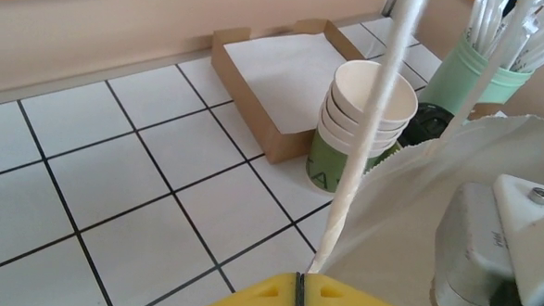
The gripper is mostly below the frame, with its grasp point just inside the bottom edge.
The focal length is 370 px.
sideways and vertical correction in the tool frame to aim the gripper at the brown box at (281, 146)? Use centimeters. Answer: left: 2.0 and down: 11.4
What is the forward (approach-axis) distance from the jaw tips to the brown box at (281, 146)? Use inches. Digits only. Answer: 13.3
